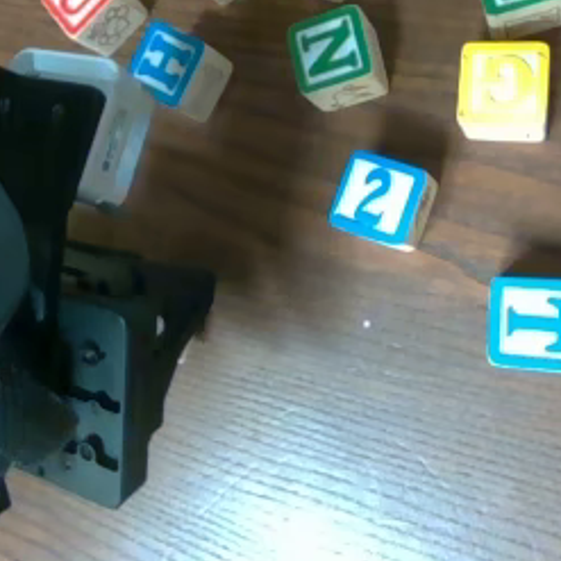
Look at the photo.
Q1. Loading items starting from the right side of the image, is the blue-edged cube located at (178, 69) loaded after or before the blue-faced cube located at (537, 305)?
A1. after

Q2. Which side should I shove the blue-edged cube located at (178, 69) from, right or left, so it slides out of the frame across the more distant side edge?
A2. left

